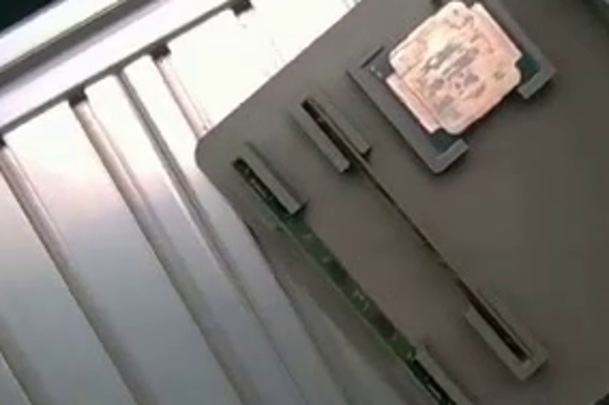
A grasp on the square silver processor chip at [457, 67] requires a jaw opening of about 5.0 cm.
